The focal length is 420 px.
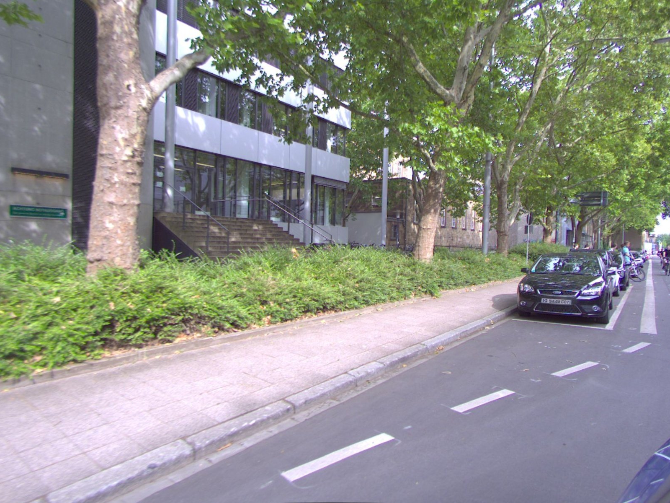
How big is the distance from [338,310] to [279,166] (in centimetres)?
1765

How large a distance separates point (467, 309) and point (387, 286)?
1.83m

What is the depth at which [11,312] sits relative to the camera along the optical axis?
4174mm

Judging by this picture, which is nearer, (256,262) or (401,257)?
(256,262)

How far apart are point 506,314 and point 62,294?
8396 mm

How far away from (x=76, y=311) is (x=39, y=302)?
1.24 feet

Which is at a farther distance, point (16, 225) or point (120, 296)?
point (16, 225)

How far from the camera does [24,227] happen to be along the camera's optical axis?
10485mm

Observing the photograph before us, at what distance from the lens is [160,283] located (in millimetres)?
5173

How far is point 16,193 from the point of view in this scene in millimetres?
10335

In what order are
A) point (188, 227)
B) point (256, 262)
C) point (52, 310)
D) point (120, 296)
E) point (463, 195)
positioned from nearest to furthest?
point (52, 310), point (120, 296), point (256, 262), point (188, 227), point (463, 195)

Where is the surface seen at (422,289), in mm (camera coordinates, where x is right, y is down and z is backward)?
(2269, 934, -10746)

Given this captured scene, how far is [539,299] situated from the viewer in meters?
8.63

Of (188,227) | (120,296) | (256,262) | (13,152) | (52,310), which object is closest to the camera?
(52,310)

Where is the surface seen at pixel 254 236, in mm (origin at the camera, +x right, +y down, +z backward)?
(-2978, -538, -15404)

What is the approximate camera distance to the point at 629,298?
12.7 m

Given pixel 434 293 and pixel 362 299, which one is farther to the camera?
pixel 434 293

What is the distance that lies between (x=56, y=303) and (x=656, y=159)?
2925 cm

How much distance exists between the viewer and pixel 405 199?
4200cm

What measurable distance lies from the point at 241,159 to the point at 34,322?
19.8 metres

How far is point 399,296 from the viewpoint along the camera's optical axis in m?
9.60

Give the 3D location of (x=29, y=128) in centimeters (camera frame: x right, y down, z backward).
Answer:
(-773, -299, -1048)

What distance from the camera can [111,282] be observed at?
487cm
